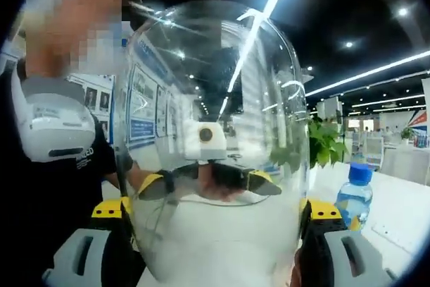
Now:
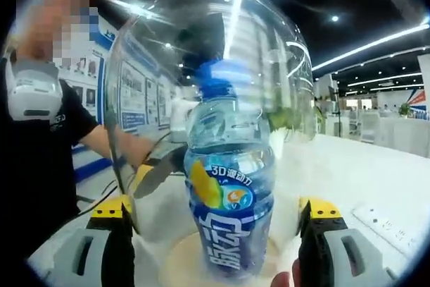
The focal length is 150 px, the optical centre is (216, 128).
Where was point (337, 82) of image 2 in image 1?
[342, 103]
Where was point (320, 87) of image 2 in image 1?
[326, 107]
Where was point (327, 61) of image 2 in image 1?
[335, 83]
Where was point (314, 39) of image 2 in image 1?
[325, 62]
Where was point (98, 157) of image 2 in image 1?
hidden
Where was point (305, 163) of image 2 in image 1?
[330, 191]
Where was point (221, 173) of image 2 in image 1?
moved
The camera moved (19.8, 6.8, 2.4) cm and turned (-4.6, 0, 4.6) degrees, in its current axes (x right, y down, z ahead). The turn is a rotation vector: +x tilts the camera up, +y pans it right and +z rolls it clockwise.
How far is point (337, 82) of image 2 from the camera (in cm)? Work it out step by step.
Match in image 1: (342, 103)
Lens distortion: too large to triangulate
Estimated depth: about 356.7 cm
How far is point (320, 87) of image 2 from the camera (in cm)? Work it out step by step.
Match in image 1: (326, 107)
Lens distortion: too large to triangulate
Estimated depth: about 370.6 cm
